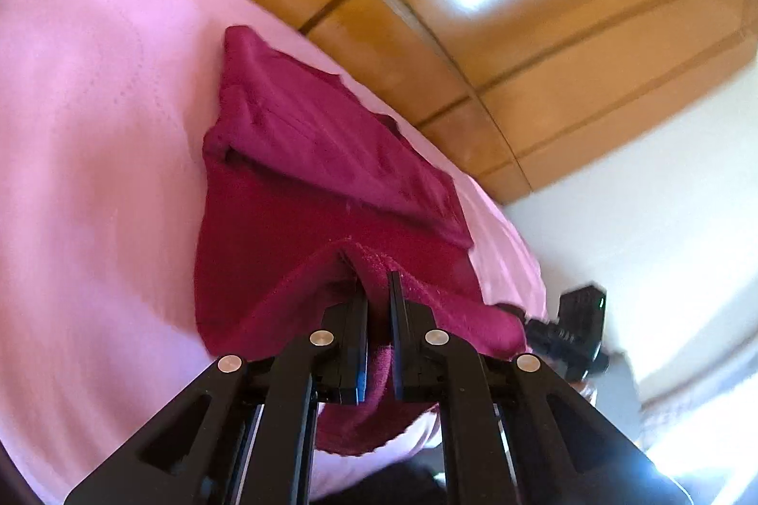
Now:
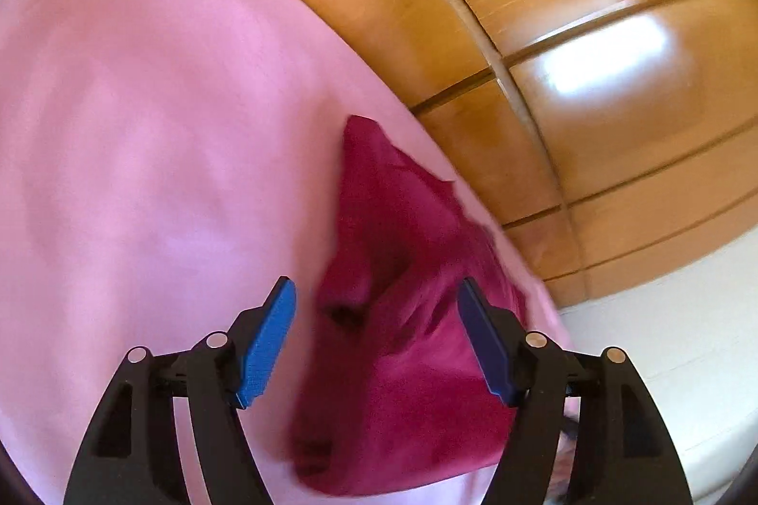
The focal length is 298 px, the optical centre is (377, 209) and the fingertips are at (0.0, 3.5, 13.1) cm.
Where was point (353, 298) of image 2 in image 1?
[234, 140]
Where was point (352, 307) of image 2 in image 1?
[235, 147]
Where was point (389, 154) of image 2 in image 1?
[264, 48]
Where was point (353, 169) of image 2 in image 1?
[231, 61]
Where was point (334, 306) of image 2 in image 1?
[219, 148]
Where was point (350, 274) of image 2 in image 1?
[231, 124]
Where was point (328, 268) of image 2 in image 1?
[211, 126]
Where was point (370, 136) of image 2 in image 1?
[245, 37]
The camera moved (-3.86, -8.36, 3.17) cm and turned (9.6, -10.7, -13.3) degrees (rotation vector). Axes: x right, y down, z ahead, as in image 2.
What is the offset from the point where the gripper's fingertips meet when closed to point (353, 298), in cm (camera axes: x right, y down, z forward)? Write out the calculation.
In image 1: (234, 140)
Lens distortion: too large to triangulate
Depth by eye ≈ 17.3 cm
Right of the camera ≈ -1.5 cm
Down from the camera ≈ 5.4 cm
From the fingertips = (right, down, depth) − fingertips = (-1.5, 5.4, 17.3) − (0.0, 3.5, 13.1) = (-1.5, 1.9, 4.2) cm
Between the fingers? no
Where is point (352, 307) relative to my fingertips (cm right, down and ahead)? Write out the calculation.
In image 1: (235, 147)
Lens distortion: too large to triangulate
Depth by eye ≈ 17.4 cm
Right of the camera ≈ -1.5 cm
Down from the camera ≈ 5.9 cm
From the fingertips = (right, down, depth) − fingertips = (-1.5, 5.9, 17.4) − (0.0, 3.5, 13.1) = (-1.5, 2.4, 4.3) cm
Between the fingers? no
